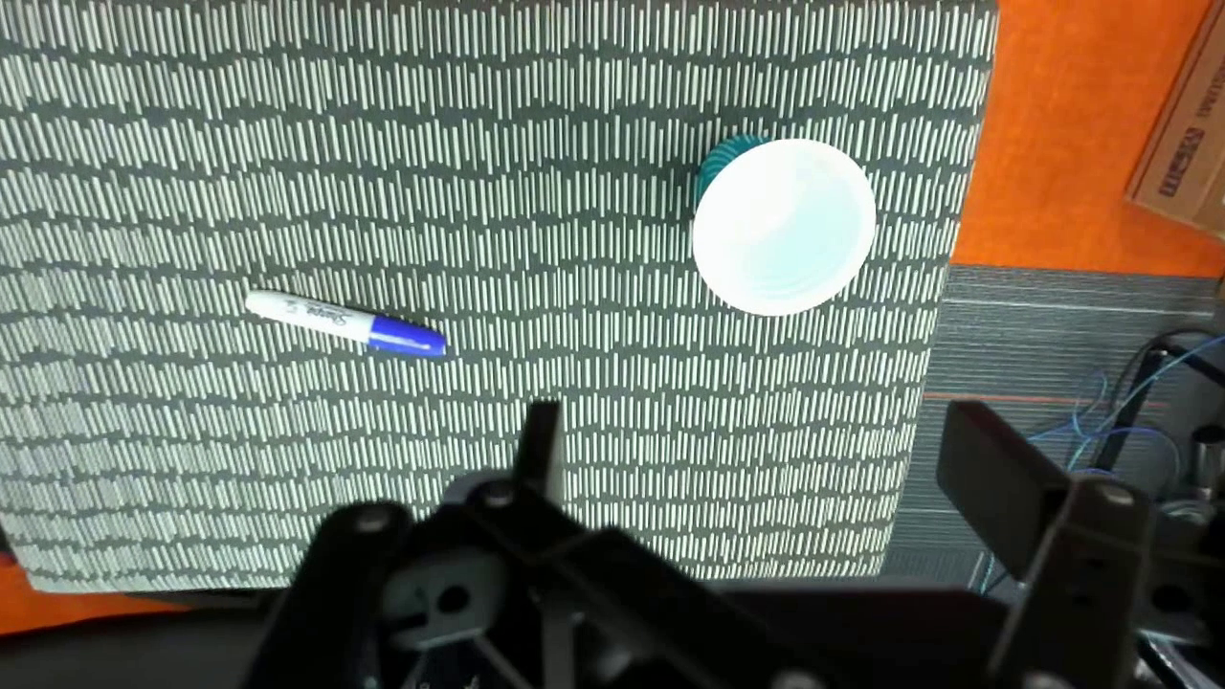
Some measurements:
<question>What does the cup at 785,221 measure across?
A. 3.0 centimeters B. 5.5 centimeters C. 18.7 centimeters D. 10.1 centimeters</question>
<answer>D. 10.1 centimeters</answer>
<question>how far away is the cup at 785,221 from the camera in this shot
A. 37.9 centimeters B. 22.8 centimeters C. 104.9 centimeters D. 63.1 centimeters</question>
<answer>A. 37.9 centimeters</answer>
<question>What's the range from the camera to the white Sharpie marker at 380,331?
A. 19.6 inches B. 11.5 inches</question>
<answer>A. 19.6 inches</answer>
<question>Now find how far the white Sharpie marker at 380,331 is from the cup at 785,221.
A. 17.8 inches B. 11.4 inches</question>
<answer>B. 11.4 inches</answer>
